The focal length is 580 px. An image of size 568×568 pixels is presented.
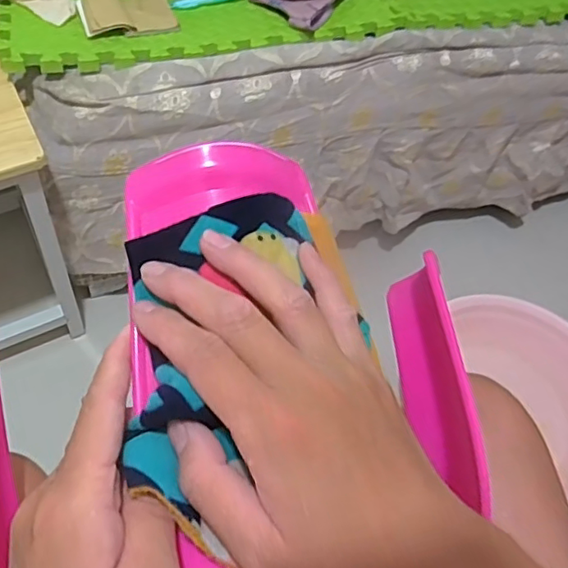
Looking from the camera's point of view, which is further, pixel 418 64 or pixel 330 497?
pixel 418 64

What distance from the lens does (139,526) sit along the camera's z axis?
0.207 m

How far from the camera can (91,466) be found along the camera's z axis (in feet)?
0.667

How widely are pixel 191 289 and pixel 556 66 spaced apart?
3.099 ft

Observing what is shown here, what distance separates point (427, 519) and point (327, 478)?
0.125 feet

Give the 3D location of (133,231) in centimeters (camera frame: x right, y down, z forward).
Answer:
(-7.1, -2.5, 26.4)

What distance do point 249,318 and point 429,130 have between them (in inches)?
32.21

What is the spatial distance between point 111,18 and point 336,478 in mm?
745

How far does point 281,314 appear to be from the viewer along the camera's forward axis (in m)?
0.232

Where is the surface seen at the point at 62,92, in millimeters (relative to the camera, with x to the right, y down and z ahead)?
(-288, -249, 706)

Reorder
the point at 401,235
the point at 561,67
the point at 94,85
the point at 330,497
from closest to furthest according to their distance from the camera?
the point at 330,497 < the point at 94,85 < the point at 561,67 < the point at 401,235

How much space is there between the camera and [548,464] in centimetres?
50.5

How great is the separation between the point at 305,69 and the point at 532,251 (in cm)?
73.2

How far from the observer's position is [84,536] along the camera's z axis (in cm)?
19.1

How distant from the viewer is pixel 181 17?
2.696ft

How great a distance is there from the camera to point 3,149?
645 millimetres

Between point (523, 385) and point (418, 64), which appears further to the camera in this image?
point (523, 385)

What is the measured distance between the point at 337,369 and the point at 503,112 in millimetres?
909

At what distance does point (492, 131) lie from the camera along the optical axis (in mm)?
1030

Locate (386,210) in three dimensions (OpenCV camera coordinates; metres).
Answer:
(0.183, -0.137, 1.074)

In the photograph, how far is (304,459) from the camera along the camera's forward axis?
20.2 centimetres

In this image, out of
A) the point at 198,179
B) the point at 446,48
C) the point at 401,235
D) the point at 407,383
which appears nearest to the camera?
the point at 198,179

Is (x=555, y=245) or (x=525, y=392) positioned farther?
(x=555, y=245)
